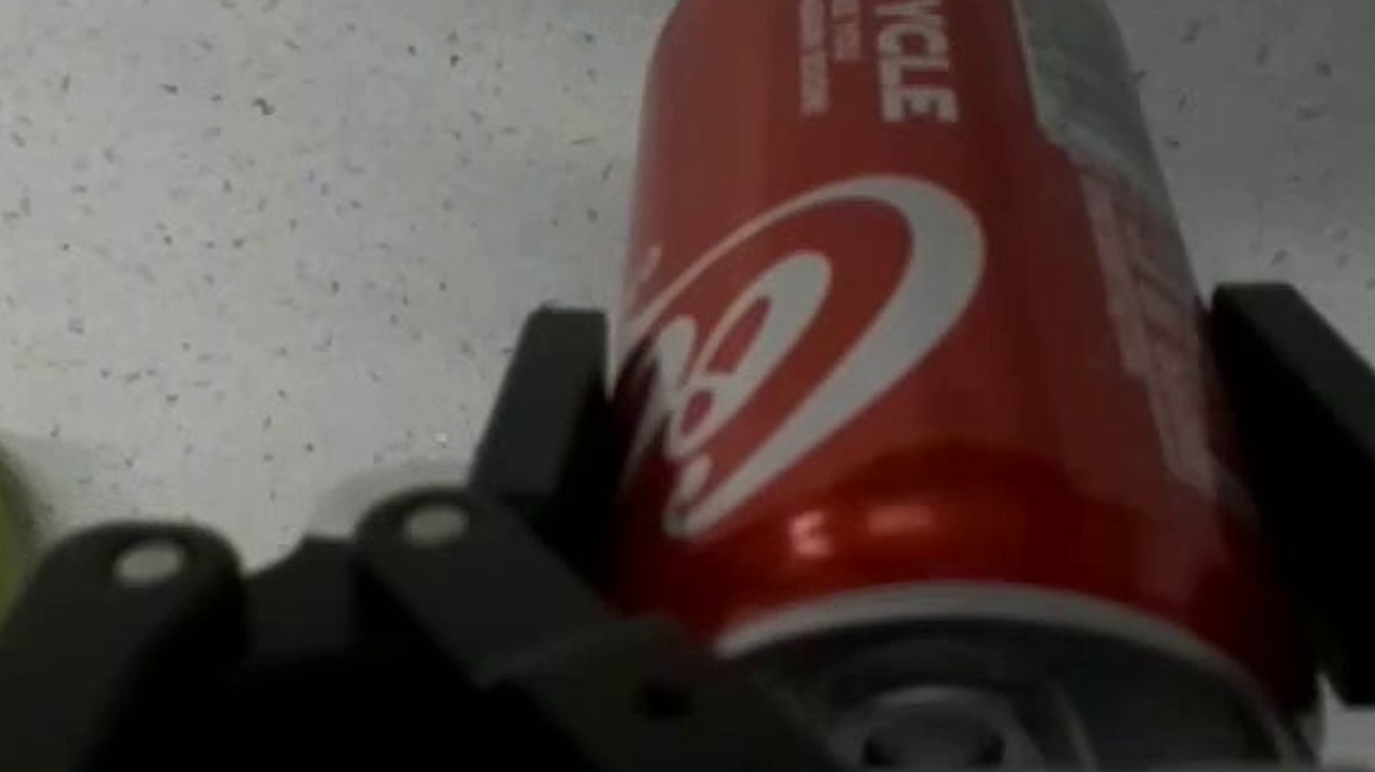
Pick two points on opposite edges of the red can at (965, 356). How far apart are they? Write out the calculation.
Actual span ~ 5.2 cm
Edge pixels: (629, 457), (1193, 288)
Span in pixels = sqrt((1193 - 629)**2 + (457 - 288)**2) = 589 px
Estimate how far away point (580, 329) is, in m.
0.16
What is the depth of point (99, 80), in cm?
35.4
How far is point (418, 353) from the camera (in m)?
0.38
